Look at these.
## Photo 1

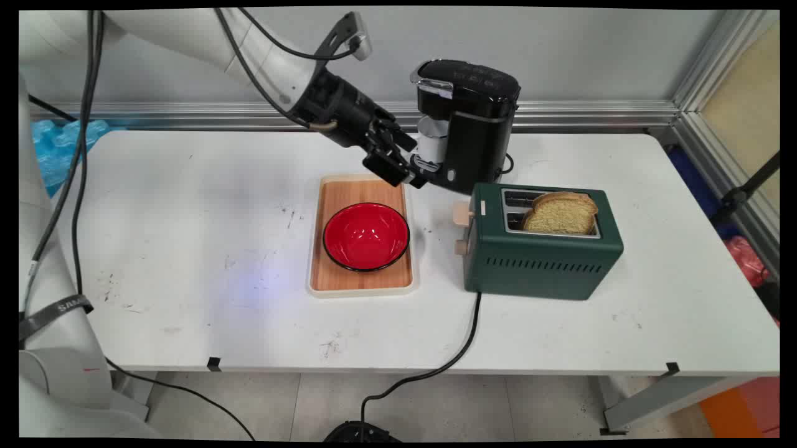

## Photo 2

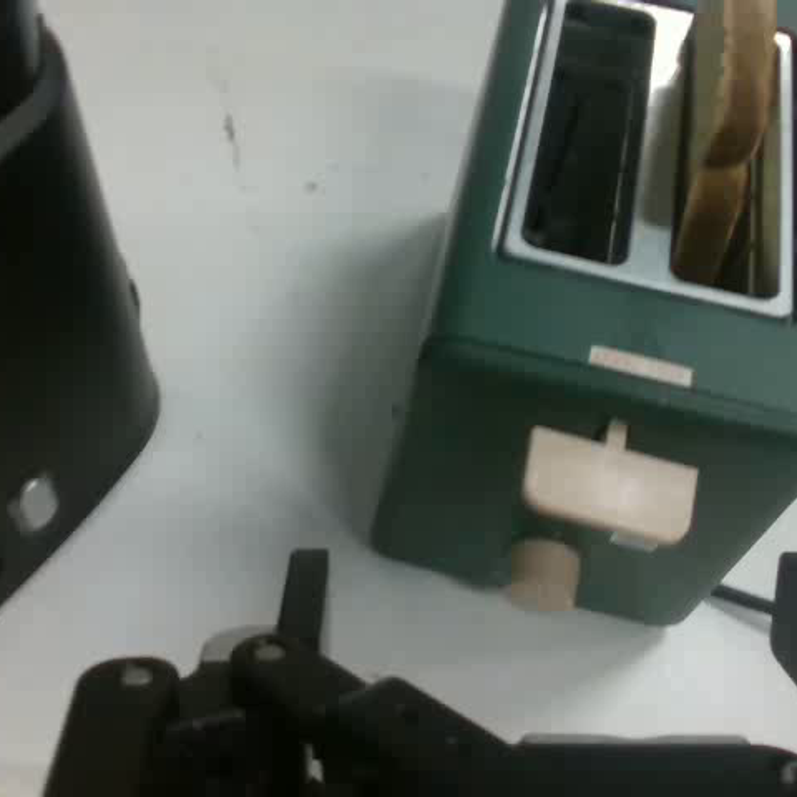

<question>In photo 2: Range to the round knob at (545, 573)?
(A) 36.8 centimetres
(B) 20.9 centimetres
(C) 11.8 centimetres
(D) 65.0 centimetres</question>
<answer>(A) 36.8 centimetres</answer>
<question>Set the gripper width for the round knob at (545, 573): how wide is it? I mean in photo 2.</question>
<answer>2.5 centimetres</answer>
